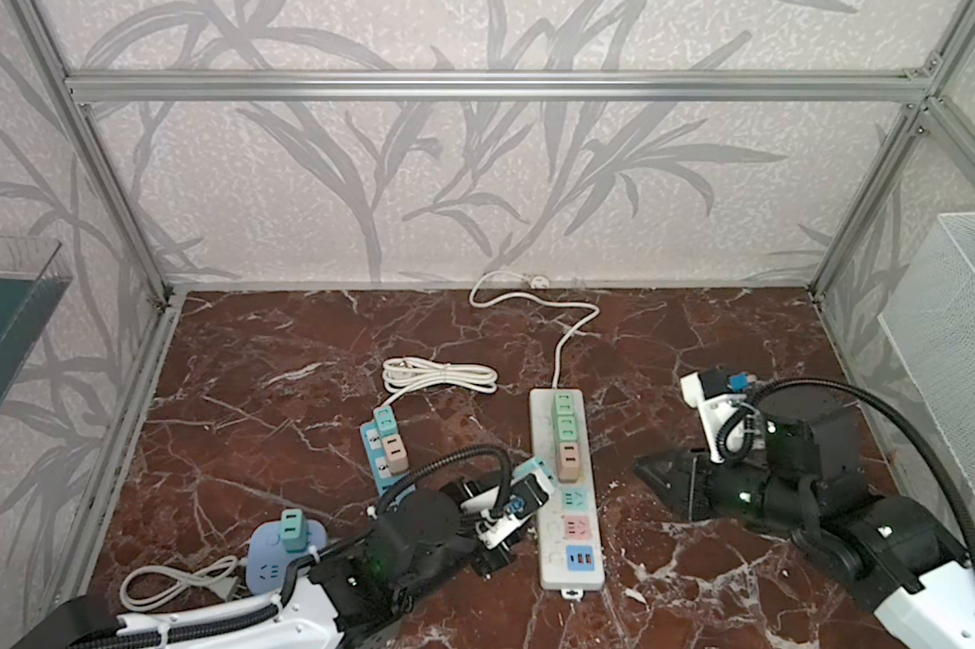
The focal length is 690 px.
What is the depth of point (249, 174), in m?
1.109
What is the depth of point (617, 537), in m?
0.949
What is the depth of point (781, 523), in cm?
60.6
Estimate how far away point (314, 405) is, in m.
1.090
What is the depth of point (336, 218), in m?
1.186
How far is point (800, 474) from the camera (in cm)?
57.6
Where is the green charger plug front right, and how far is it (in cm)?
(563, 410), 99.8 cm
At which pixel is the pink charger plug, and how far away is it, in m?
(395, 448), 0.957 m
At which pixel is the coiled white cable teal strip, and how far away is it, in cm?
(399, 374), 109.2 cm
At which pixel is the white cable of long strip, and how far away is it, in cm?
(596, 310), 118.5 cm
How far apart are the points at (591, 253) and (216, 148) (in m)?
0.650
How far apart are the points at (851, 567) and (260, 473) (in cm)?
76.7
